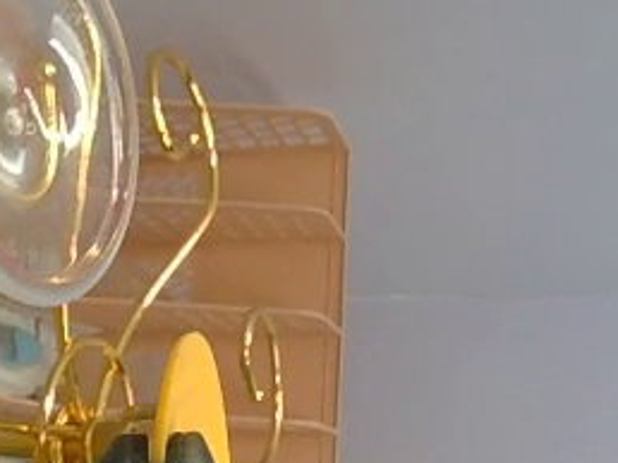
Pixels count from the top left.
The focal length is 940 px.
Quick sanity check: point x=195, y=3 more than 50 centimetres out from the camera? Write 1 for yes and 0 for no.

1

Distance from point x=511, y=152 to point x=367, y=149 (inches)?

5.0 inches

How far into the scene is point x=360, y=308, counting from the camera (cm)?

107.1 centimetres

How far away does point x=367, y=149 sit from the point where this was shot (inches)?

34.2 inches

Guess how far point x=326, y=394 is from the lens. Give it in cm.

74.8 centimetres

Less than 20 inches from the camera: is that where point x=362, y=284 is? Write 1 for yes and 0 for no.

0

